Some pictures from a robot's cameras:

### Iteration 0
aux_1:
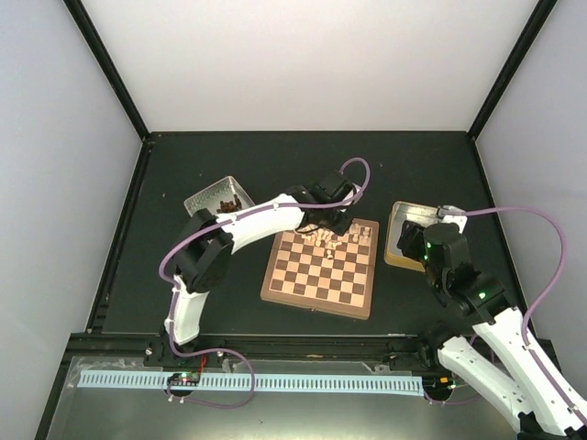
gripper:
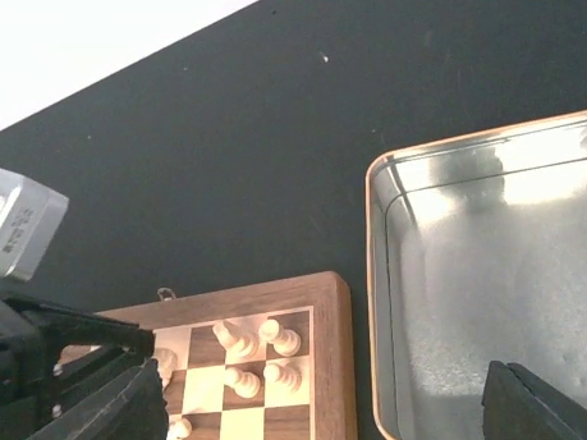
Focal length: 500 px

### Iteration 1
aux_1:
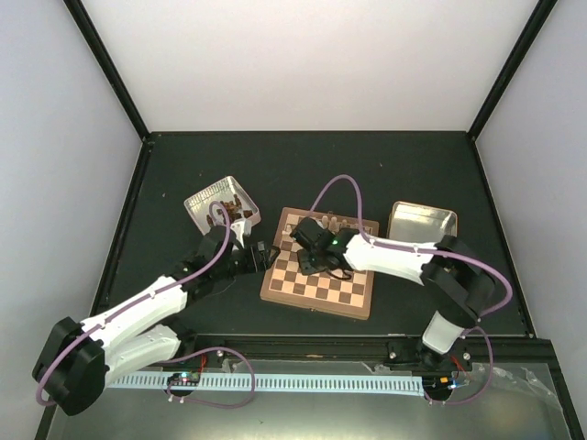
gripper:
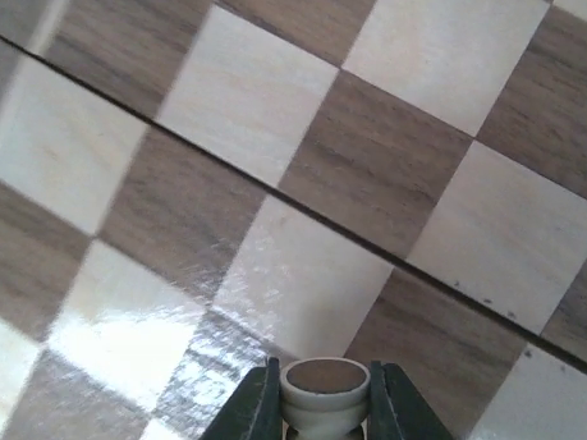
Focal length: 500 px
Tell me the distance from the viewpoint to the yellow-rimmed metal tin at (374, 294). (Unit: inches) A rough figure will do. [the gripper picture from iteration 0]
Roughly 11 inches.
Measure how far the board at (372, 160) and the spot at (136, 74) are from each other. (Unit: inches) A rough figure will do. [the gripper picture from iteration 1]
Roughly 2 inches.
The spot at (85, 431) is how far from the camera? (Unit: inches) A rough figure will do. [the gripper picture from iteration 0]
Roughly 3 inches.
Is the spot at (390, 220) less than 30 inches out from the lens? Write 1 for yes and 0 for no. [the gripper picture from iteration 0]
1
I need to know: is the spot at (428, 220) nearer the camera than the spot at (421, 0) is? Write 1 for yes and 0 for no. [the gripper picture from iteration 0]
1
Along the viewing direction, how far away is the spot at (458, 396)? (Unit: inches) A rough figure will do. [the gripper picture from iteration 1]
Roughly 4 inches.
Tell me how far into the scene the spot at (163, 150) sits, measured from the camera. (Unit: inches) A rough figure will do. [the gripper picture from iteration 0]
Roughly 20 inches.
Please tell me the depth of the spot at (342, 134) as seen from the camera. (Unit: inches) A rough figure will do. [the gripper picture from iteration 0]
Roughly 17 inches.
